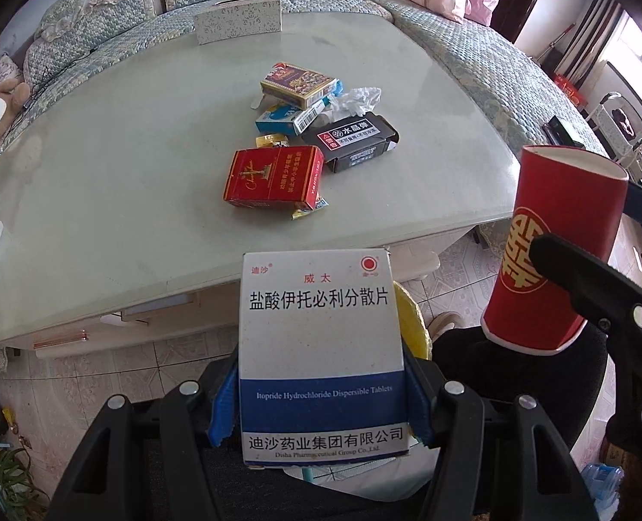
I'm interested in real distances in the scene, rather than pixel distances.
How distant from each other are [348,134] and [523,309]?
24.6 cm

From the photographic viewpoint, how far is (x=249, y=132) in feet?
0.964

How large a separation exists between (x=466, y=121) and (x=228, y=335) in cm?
72.0

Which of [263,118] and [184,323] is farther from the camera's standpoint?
[184,323]

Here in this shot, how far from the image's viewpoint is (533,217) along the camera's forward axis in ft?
0.237

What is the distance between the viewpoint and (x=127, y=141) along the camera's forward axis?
0.286 metres

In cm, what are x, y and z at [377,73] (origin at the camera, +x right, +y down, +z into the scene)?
(9.5, -32.0, 36.0)

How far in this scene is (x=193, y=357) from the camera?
24.65 inches

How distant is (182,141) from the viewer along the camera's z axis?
286mm

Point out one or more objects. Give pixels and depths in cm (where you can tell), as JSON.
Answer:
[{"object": "tissue box", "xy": [238, 16]}, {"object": "black carton", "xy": [350, 141], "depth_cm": 26.2}, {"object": "red cigarette pack", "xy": [273, 178], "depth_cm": 22.3}, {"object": "white-and-blue medicine box", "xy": [320, 345], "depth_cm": 8.8}, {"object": "blue-and-white box", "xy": [288, 120], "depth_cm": 25.7}, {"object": "patterned brown box", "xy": [299, 85], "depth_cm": 24.7}]

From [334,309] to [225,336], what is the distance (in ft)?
2.114

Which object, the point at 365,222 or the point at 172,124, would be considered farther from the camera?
the point at 172,124

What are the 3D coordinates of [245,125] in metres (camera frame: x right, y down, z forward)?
(-0.096, -0.174, 0.298)

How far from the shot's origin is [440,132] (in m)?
0.319

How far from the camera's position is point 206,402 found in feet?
0.224

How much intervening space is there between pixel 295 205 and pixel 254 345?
0.159 m

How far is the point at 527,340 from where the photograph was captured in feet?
0.277

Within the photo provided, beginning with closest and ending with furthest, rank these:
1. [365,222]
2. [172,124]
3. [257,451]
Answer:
[257,451] < [365,222] < [172,124]
